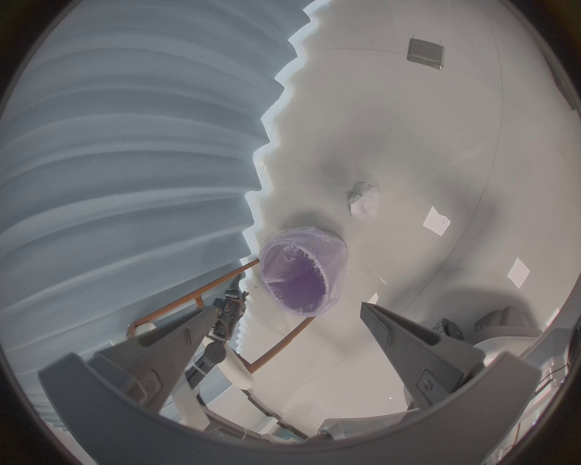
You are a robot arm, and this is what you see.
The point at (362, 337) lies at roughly 0.575 m from the camera.
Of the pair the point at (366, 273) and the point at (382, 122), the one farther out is the point at (366, 273).
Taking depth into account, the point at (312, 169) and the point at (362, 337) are 0.740 m apart.
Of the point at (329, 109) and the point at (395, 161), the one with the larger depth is the point at (329, 109).
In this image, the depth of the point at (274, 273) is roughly 0.468 m.
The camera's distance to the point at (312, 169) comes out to 0.569 m.
